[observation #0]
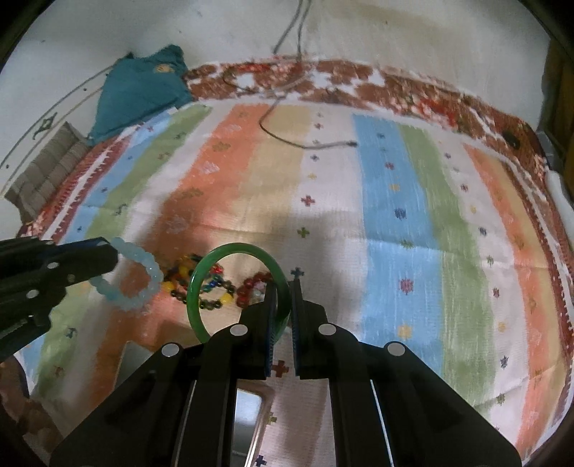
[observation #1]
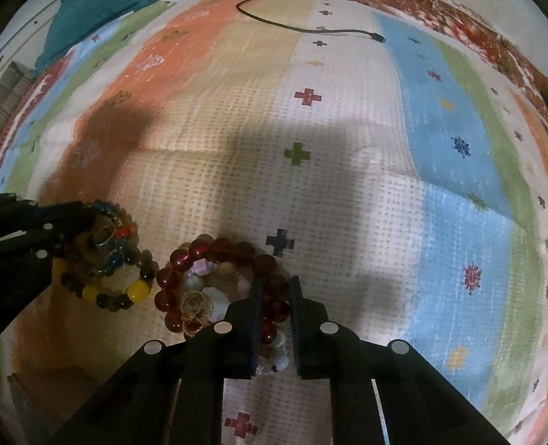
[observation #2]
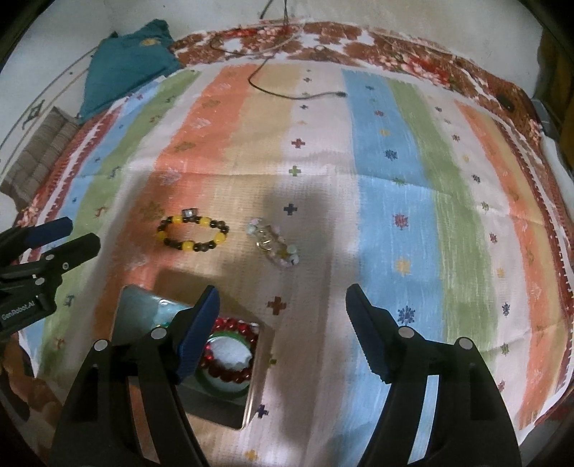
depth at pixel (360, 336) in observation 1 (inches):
4.2
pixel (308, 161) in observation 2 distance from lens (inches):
11.5
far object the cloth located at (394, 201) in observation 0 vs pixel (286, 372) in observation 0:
cloth located at (394, 201) in observation 0
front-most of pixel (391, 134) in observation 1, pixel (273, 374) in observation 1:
pixel (273, 374) in observation 1
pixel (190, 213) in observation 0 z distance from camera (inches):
12.5
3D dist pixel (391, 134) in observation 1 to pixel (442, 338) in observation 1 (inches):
5.8
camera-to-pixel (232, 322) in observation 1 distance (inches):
3.2
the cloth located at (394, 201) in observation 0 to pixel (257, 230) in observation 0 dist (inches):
8.6
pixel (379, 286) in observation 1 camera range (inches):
4.5
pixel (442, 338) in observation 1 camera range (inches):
4.0
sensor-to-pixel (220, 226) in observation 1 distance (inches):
5.1
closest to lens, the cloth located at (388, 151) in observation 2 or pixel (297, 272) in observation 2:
pixel (297, 272) in observation 2
